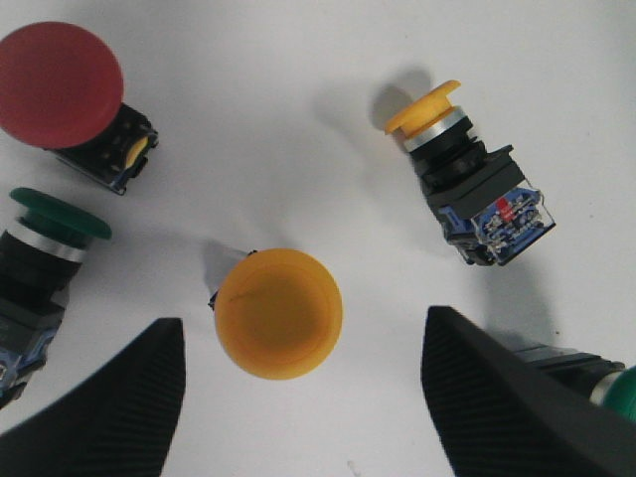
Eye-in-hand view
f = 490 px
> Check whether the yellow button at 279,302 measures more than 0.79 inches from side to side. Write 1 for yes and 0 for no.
1
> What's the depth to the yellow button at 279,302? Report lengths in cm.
14.6 centimetres
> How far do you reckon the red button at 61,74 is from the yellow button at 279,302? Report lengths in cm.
9.7 centimetres
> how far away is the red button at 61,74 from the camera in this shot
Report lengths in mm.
150 millimetres
